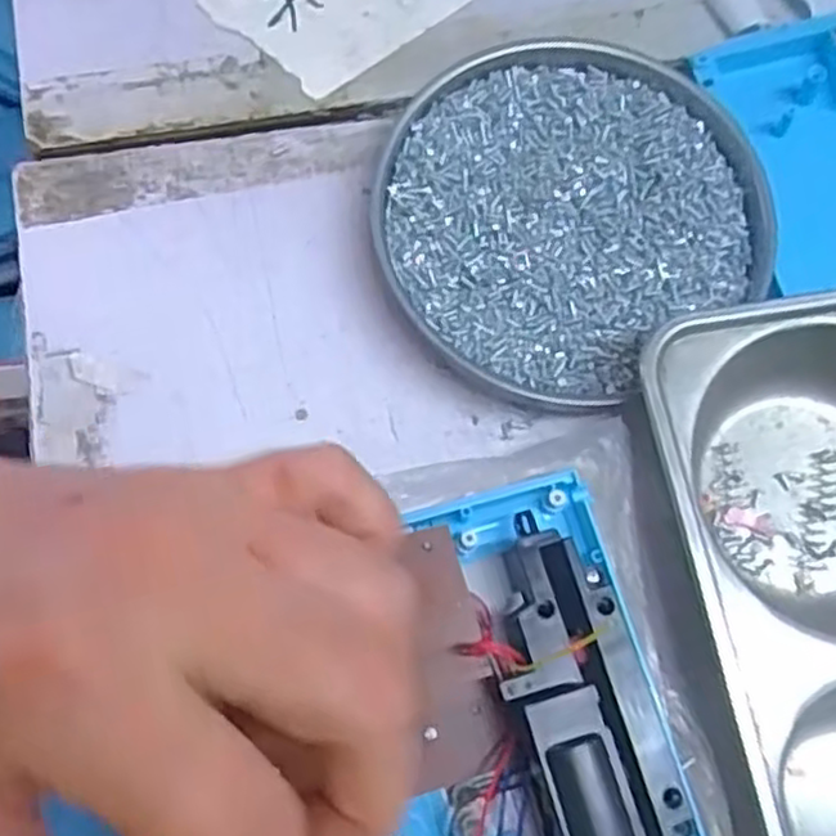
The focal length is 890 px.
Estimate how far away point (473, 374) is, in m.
0.307
